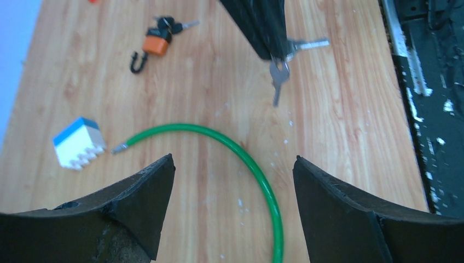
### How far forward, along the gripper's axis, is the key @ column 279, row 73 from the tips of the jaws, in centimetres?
Close to 3.3 centimetres.

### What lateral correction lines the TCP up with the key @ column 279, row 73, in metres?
Best guess: 0.026 metres right.

